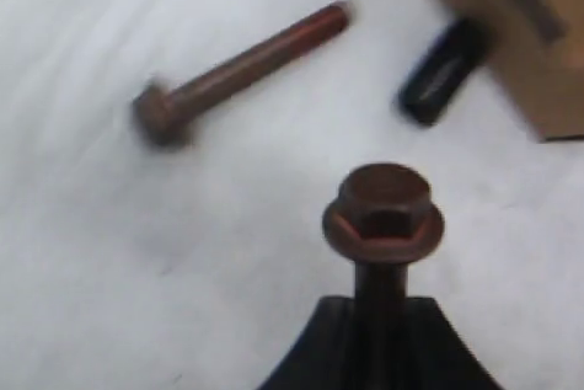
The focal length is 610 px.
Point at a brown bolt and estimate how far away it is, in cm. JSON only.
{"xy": [165, 113], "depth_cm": 19.2}
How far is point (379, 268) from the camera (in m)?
0.10
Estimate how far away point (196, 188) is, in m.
0.20
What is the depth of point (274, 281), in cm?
21.4
